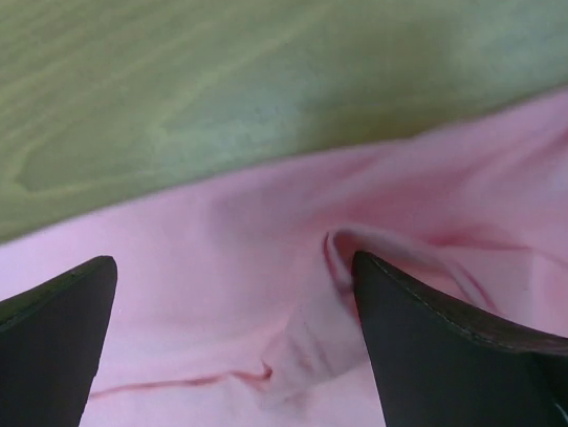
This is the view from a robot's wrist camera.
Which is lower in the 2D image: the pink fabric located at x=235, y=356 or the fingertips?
the pink fabric located at x=235, y=356

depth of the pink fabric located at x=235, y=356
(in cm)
21.8 cm

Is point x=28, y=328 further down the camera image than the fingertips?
yes

